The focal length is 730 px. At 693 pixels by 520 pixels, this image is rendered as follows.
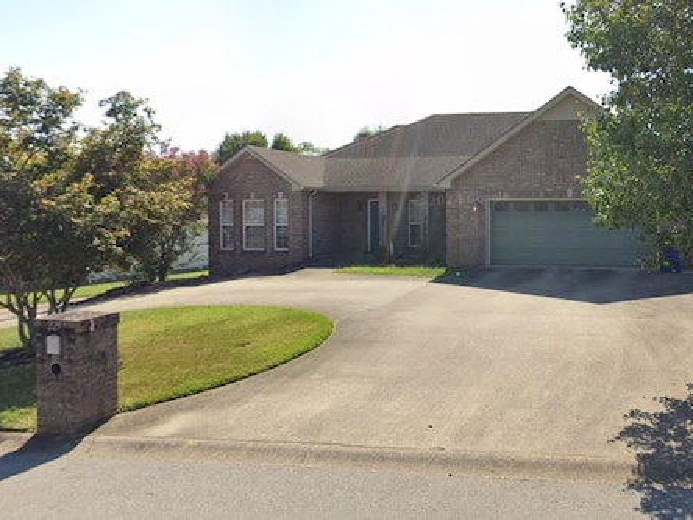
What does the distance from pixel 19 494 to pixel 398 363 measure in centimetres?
561

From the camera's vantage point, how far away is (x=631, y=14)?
855 cm

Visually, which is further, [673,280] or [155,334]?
[673,280]

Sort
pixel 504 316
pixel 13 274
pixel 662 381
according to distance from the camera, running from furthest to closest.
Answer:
pixel 504 316
pixel 13 274
pixel 662 381

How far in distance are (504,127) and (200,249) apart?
1618 centimetres

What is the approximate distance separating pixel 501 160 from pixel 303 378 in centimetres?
1483

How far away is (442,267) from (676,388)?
14577 millimetres

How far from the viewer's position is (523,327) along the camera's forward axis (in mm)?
13060

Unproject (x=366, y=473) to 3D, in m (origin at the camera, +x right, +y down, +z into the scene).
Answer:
(0.18, 1.95, 6.69)

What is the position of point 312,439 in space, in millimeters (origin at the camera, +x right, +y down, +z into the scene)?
(-347, 1857, 7600)

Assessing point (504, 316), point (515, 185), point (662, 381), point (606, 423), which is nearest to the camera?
point (606, 423)

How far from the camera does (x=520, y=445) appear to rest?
717cm

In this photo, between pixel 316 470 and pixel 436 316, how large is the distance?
7838 millimetres

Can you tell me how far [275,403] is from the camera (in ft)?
29.4

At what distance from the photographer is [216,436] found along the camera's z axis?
25.7ft

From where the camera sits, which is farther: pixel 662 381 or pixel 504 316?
pixel 504 316

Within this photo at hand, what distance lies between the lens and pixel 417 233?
27230 mm

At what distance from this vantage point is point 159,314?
641 inches

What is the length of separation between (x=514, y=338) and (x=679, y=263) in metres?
10.9

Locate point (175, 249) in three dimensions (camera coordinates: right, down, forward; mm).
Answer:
(-6418, -409, 27567)

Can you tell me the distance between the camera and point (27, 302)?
1234cm

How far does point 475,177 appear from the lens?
2338 centimetres

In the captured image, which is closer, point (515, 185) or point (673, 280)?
point (673, 280)
